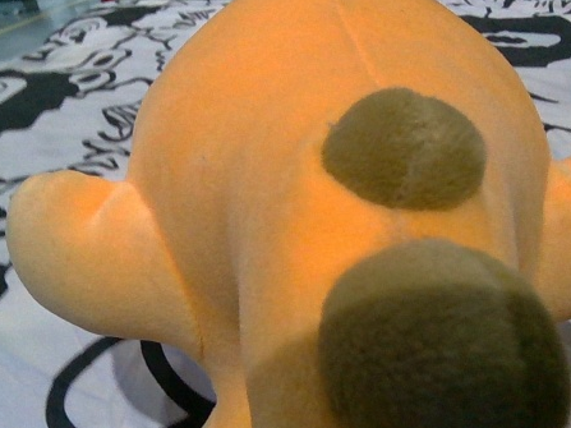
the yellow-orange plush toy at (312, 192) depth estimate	67 millimetres
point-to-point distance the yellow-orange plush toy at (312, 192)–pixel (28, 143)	533 millimetres
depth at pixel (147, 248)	115 millimetres
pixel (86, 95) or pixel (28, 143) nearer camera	pixel (28, 143)
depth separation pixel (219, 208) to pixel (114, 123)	467 millimetres
